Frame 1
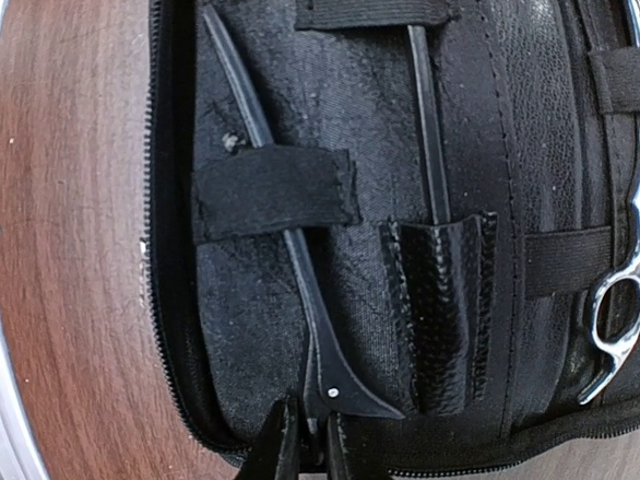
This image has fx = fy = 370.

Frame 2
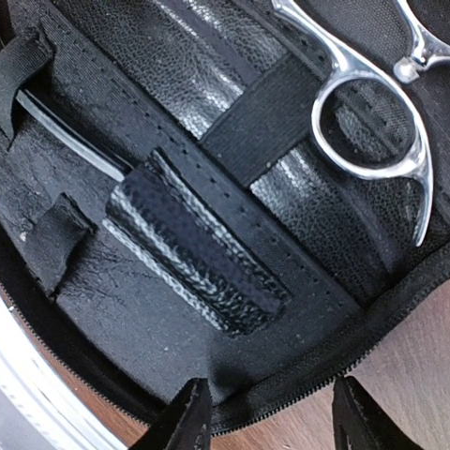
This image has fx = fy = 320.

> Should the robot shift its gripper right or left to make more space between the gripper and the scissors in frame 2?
left
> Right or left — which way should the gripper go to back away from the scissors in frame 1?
left
